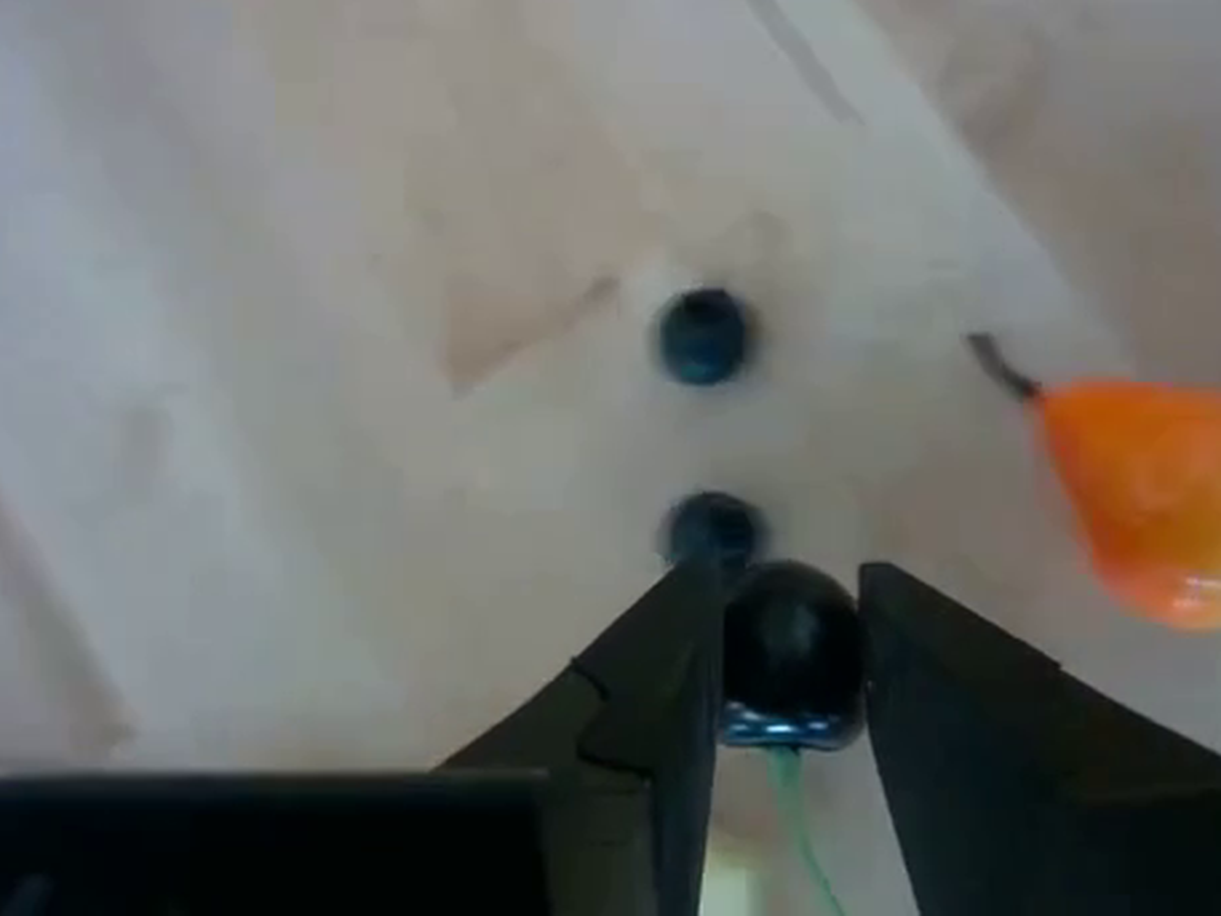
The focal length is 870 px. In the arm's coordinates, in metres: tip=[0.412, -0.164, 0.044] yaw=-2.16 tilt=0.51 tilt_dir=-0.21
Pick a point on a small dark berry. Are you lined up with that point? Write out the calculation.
Small dark berry: at (789, 668)
Spot straight below the gripper: (793, 593)
Gap right in the image ≈ 0.000 m
Gap up in the image ≈ -0.009 m
Image right, in the arm's axes = (cos(yaw), sin(yaw)) = (cos(-2.16), sin(-2.16)) = (-0.556, -0.831)
Image up, in the arm's axes = (-sin(yaw), cos(yaw)) = (0.831, -0.556)
Move = gap right * image right + gap up * image up = 0.000 * (-0.556, -0.831) + (-0.009) * (0.831, -0.556) = (-0.007, 0.005) m
Goal = tip + move = (0.412, -0.164) + (-0.007, 0.005) = (0.405, -0.159) m
Distance to move = sqrt((-0.007)^2 + 0.005^2) = 0.009 m
Lined up (within 0.02 m)? 0.009 < 0.02, so yes
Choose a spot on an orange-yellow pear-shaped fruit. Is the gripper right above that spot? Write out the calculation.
Orange-yellow pear-shaped fruit: at (1184, 500)
Spot straight below the gripper: (793, 593)
Gap right in the image ≈ 0.048 m
Gap up in the image ≈ 0.011 m
Image right, in the arm's axes = (cos(yaw), sin(yaw)) = (cos(-2.16), sin(-2.16)) = (-0.556, -0.831)
Image up, in the arm's axes = (-sin(yaw), cos(yaw)) = (0.831, -0.556)
Move = gap right * image right + gap up * image up = 0.048 * (-0.556, -0.831) + 0.011 * (0.831, -0.556) = (-0.018, -0.046) m
Goal = tip + move = (0.412, -0.164) + (-0.018, -0.046) = (0.394, -0.210) m
Distance to move = sqrt((-0.018)^2 + (-0.046)^2) = 0.049 m
Lined up (within 0.02 m)? 0.049 >= 0.02, so no
